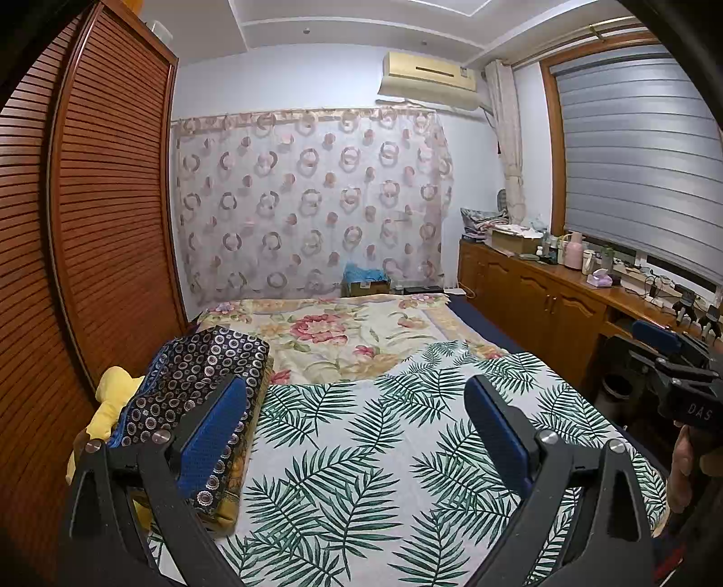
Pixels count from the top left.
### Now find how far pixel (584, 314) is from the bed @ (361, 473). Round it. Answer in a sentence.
The distance is about 1.4m.

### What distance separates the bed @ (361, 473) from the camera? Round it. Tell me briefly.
Around 0.3m.

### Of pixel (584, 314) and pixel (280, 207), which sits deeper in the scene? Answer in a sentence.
Pixel (280, 207) is the farther one.

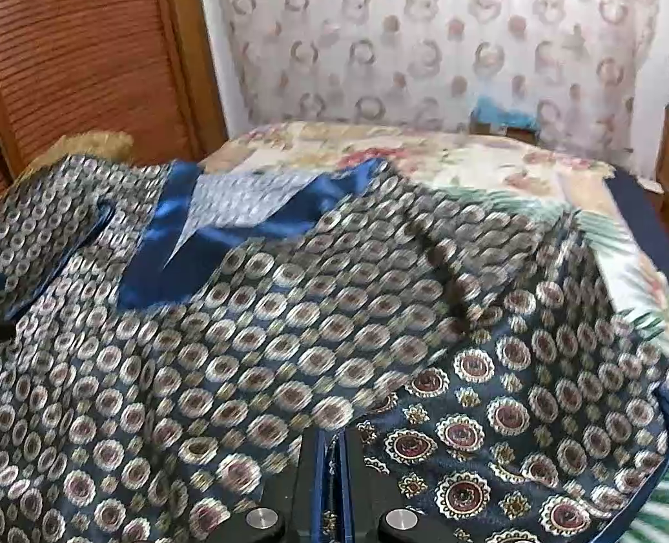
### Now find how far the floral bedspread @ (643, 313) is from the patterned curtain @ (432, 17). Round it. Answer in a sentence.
The distance is about 2.0m.

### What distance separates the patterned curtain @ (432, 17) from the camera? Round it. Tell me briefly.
Around 1.6m.

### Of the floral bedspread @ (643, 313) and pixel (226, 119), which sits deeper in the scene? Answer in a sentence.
Pixel (226, 119) is the farther one.

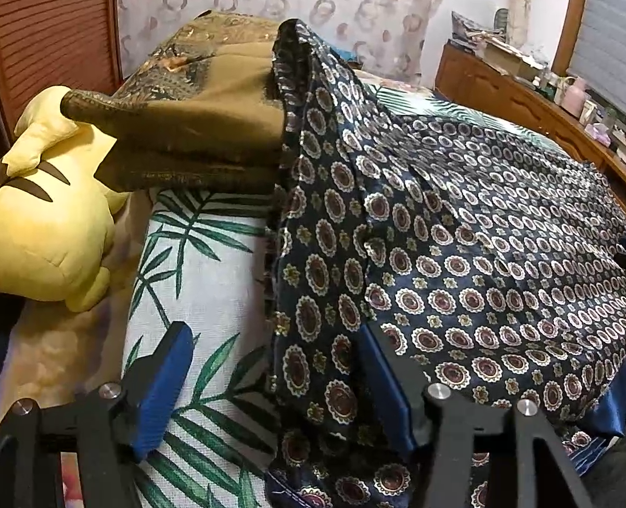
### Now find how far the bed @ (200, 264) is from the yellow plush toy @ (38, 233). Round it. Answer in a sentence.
The distance is about 0.3m.

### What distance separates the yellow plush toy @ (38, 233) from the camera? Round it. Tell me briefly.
Around 0.3m.

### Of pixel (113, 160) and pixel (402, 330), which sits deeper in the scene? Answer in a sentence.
Pixel (113, 160) is the farther one.

